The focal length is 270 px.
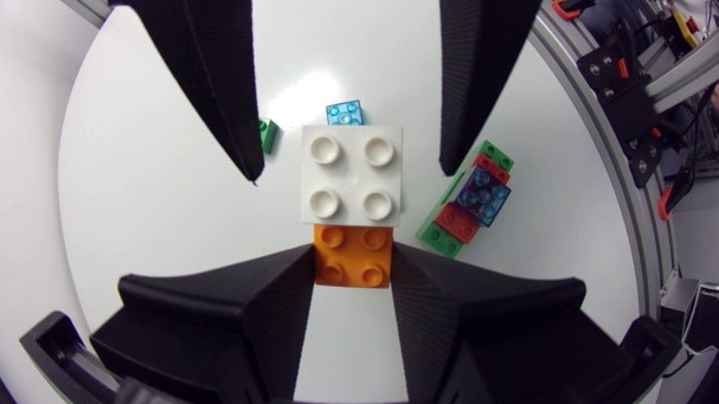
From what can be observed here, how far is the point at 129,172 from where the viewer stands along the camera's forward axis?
27.3 cm

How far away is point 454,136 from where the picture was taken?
0.072 metres

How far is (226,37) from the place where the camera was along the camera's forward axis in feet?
0.208

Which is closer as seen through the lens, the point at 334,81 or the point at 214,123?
the point at 214,123

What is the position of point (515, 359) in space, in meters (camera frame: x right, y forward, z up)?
(0.024, 0.031, -0.025)

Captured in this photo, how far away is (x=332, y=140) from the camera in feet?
0.253

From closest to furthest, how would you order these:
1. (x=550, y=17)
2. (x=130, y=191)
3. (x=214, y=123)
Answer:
(x=214, y=123) → (x=550, y=17) → (x=130, y=191)

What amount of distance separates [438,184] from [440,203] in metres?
0.026

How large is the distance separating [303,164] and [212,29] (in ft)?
0.164

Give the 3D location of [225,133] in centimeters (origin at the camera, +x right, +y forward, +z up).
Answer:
(-3.9, 7.0, 2.0)

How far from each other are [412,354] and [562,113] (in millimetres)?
296

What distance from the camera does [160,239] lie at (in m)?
0.260

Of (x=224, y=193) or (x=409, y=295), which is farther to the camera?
(x=224, y=193)

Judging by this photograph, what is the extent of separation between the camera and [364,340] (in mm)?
232

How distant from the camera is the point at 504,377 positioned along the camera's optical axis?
0.093 feet

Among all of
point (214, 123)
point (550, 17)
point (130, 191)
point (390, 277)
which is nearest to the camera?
point (214, 123)

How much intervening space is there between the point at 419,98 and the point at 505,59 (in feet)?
0.657

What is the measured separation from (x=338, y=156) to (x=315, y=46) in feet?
0.781

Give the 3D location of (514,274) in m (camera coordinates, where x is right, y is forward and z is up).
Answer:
(0.148, 0.221, -0.072)

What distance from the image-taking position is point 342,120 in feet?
0.745

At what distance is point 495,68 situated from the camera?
5.4 cm

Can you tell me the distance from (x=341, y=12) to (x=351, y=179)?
0.274 metres
